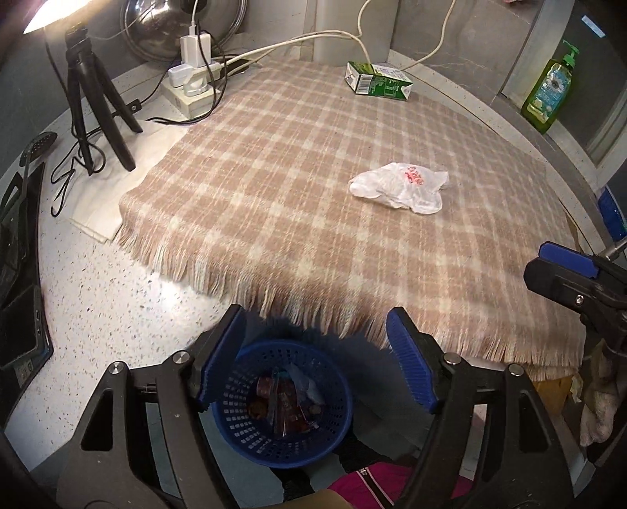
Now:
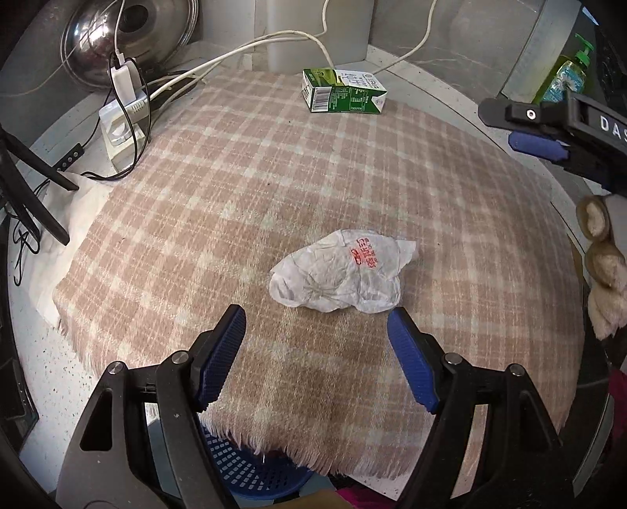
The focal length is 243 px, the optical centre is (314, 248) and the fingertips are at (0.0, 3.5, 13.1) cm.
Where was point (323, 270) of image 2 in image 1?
[388, 182]
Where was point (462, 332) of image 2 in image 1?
[488, 238]
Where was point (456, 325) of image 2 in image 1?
[483, 233]
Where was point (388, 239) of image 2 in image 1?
[428, 170]
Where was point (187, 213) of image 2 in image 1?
[272, 143]
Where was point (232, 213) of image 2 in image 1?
[311, 146]
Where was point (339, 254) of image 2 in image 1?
[397, 174]
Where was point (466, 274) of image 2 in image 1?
[483, 205]
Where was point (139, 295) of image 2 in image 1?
[230, 196]
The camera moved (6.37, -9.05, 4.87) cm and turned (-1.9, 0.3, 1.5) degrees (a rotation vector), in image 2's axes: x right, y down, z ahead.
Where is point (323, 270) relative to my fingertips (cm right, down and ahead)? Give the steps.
In image 1: (388, 182)
Lens distortion: small
Without the rotation = (388, 182) rotated by (1.9, -0.3, -1.5) degrees = (385, 171)
Disparity in y = 171 - 270 = -99 px
Pixels from centre = 171 - 248 = -77 px
Depth = (focal length · move down - pixels from centre · move ahead) / disparity = (243 · (-9.05) - (-77) · 4.87) / (-99) = (-2199.15 - (-374.99)) / (-99) = -1824.16 / (-99) = 18.4 cm
Right of the camera = (x - centre x) · depth / focal length = (323 - 314) · 18.4 / 243 = 0.7 cm
Down from the camera = (y - centre y) · depth / focal length = (270 - 248) · 18.4 / 243 = 1.7 cm
Offset = (right, down, depth) - fingertips = (0.7, 1.7, 18.4) - (0.0, 3.5, 13.1) = (0.7, -1.8, 5.3) cm
Between the fingers? no
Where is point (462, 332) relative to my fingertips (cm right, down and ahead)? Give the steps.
In image 1: (488, 238)
Lens distortion: too large to triangulate
Estimated depth ≈ 16.3 cm
Right of the camera ≈ 12.1 cm
Down from the camera ≈ 6.9 cm
Offset = (right, down, depth) - fingertips = (12.1, 6.9, 16.3) - (0.0, 3.5, 13.1) = (12.1, 3.4, 3.2) cm
Between the fingers? no
